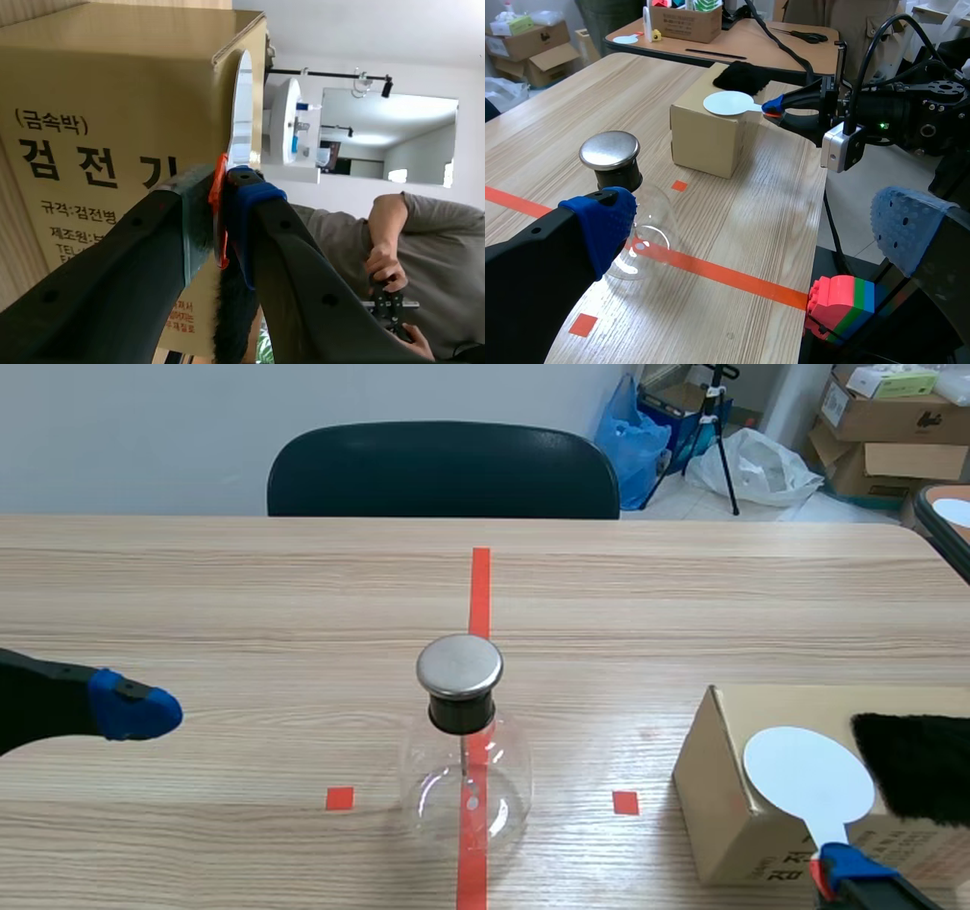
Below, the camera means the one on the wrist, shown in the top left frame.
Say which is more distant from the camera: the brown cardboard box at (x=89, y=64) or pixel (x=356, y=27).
pixel (x=356, y=27)
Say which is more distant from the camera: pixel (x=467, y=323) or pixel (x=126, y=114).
pixel (x=467, y=323)
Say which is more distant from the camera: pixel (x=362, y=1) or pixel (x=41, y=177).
pixel (x=362, y=1)
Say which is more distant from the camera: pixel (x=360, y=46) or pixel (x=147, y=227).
pixel (x=360, y=46)
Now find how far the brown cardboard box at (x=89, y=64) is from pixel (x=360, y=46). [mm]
2426mm
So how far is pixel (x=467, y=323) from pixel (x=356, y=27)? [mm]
1664mm
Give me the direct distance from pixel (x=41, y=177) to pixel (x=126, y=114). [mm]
60mm
